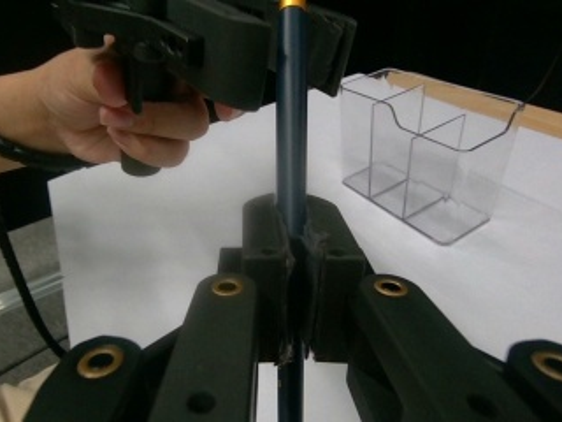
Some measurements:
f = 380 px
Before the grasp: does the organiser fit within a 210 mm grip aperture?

yes

